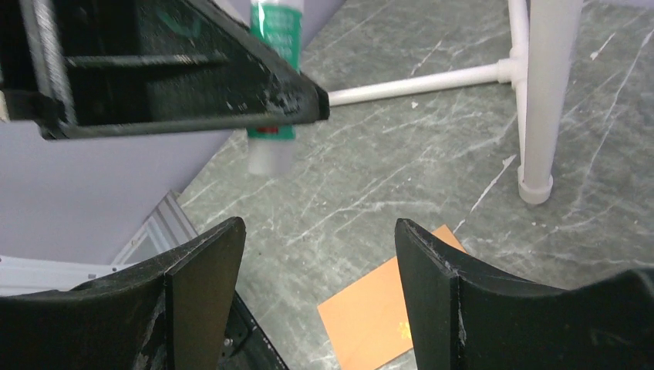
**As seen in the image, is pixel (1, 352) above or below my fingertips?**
below

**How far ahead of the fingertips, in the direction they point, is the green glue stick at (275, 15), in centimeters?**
3.8

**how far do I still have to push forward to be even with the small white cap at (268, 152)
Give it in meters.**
0.009

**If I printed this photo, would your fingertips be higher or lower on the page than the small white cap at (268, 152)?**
lower

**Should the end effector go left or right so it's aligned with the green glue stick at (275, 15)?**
left

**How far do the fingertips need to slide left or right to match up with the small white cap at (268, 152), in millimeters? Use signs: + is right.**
-19

